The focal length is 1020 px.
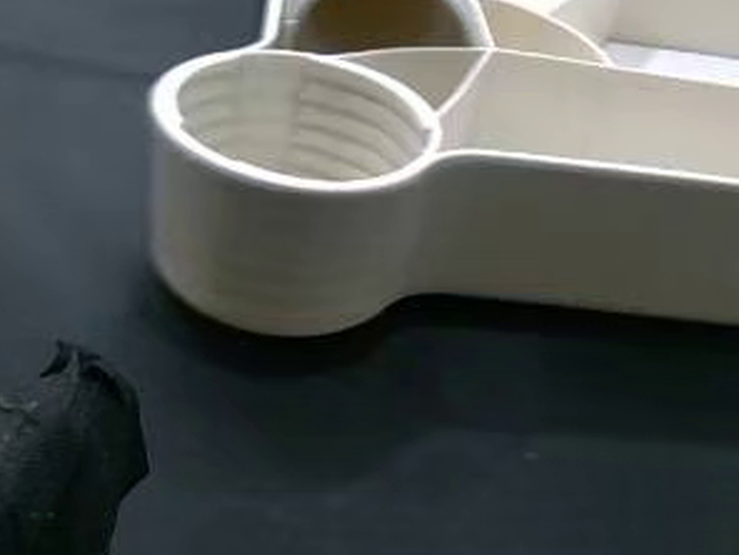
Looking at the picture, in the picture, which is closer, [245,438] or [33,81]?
[245,438]

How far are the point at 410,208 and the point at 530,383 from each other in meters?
0.042

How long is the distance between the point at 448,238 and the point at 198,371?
53mm

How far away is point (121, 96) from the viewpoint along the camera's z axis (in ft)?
0.855

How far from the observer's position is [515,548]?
0.161m

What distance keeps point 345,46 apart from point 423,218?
6.6 centimetres

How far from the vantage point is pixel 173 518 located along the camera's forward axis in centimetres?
15.7

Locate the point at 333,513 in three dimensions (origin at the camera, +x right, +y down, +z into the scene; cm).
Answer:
(-0.6, 3.7, 16.2)

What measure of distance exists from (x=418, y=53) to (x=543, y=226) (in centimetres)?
5.1

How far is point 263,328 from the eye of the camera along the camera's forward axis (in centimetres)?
18.7

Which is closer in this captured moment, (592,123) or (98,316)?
(98,316)

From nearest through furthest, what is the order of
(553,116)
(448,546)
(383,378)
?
(448,546) < (383,378) < (553,116)

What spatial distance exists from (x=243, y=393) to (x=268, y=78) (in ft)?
0.204

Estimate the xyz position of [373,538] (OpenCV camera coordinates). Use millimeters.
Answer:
(1, 41, 159)

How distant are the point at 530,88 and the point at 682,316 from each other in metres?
0.061

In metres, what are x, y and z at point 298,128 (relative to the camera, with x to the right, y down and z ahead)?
(-0.014, -0.030, 0.205)

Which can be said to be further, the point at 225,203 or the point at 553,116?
the point at 553,116

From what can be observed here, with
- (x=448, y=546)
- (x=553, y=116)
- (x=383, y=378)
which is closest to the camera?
(x=448, y=546)

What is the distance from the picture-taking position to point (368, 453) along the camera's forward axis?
0.568 ft

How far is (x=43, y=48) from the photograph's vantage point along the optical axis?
276 mm

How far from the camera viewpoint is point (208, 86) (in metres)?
0.191

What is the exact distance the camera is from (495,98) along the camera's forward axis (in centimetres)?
22.8

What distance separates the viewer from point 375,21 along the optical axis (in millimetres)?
238
